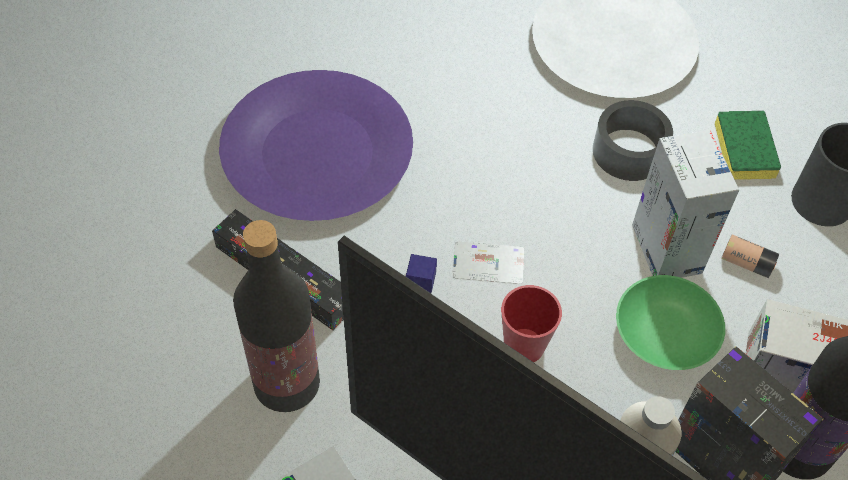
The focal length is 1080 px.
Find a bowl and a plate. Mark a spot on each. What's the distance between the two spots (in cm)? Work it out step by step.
Bowl: at (670, 322), depth ≈ 129.0 cm
Plate: at (316, 145), depth ≈ 142.8 cm
Difference in the image plane ≈ 48.9 cm
Depth difference = 142.8 - 129.0 = 13.8 cm
Total distance = sqrt(difference in the image plane^2 + depth difference^2) = sqrt(48.9^2 + 13.8^2) = 50.8 cm
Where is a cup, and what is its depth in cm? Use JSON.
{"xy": [530, 319], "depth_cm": 126.5}
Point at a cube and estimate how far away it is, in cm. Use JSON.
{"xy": [422, 271], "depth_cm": 128.8}
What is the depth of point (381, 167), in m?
1.403
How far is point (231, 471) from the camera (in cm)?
117.7
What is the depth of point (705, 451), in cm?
114.8
